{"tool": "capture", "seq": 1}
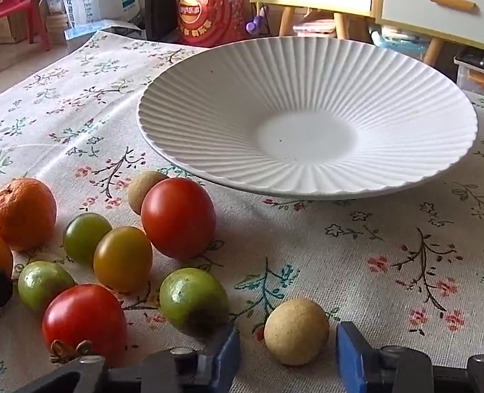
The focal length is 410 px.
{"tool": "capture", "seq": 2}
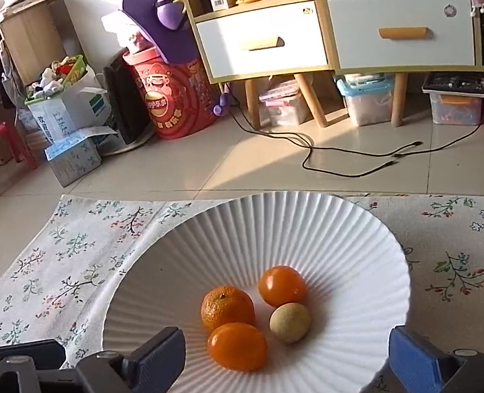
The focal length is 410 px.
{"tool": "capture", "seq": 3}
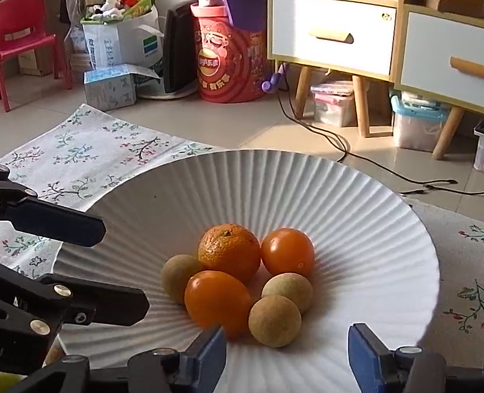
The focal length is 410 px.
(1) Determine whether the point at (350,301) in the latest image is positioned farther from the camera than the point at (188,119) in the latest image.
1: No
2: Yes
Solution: 1
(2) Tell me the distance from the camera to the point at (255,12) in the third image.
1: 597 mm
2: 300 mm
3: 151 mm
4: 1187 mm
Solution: 4
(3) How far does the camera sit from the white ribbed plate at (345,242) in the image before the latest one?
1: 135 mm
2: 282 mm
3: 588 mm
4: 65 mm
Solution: 2
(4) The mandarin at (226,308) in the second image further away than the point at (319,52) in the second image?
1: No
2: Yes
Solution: 1
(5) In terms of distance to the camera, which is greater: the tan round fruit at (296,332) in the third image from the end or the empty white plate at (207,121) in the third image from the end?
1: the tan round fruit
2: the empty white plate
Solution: 2
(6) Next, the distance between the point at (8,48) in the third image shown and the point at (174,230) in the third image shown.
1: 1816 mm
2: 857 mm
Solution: 1
